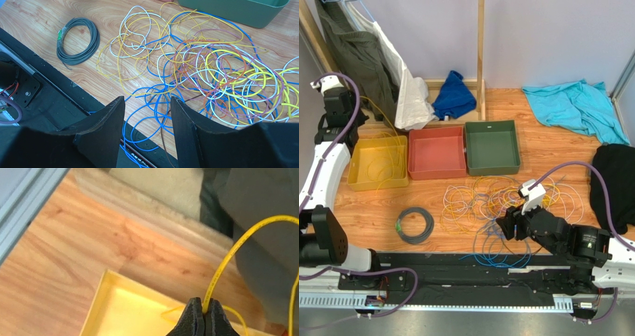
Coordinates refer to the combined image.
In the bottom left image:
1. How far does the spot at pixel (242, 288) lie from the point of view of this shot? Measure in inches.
Somewhere near 15 in.
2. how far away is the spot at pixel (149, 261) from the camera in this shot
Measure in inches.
Somewhere near 15 in.
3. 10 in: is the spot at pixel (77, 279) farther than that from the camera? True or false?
True.
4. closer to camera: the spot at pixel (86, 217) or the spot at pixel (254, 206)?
The spot at pixel (254, 206), by the look of it.
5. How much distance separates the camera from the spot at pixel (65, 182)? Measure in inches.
It's 16 in away.
